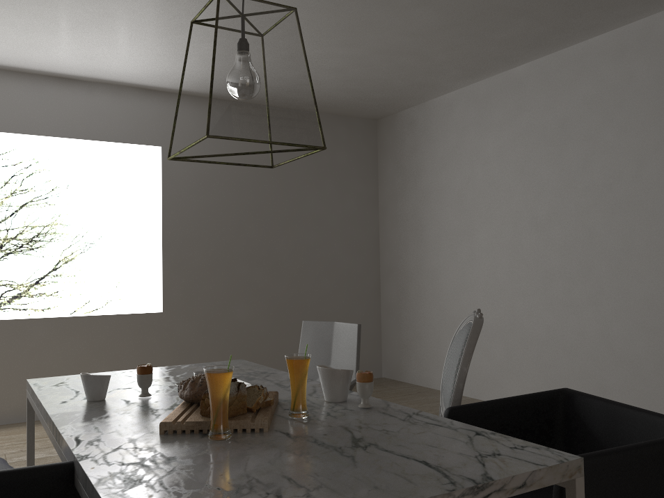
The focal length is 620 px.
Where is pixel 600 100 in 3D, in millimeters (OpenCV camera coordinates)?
(1622, -898, 3729)

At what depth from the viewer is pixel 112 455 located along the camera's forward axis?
1318 millimetres

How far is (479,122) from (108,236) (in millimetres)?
3000

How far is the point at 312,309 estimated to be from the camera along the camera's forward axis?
5312 millimetres

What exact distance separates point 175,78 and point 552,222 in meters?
2.79

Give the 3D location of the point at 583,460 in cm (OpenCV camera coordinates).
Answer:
(51, 43, 124)

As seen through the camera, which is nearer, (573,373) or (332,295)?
(573,373)

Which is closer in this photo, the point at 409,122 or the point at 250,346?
the point at 250,346

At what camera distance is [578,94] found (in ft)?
12.7

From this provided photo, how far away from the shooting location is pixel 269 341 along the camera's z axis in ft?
16.7

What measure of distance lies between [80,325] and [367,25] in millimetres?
2812

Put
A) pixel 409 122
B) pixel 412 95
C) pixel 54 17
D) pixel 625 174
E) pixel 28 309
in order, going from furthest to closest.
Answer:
pixel 409 122 > pixel 412 95 > pixel 28 309 > pixel 625 174 > pixel 54 17

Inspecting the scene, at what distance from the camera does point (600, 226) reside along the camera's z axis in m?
3.73

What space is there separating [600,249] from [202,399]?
9.67 feet

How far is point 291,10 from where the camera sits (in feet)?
5.04

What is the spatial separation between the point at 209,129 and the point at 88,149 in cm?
385

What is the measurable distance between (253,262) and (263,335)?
1.99 ft

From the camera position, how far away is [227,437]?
4.65ft

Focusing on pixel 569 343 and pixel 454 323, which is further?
pixel 454 323

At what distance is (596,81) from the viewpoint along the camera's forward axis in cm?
375

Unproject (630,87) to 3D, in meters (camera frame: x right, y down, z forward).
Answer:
(1.72, -0.93, 3.56)

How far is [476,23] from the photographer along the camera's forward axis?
3.53 meters

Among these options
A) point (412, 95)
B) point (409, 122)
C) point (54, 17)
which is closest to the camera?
point (54, 17)
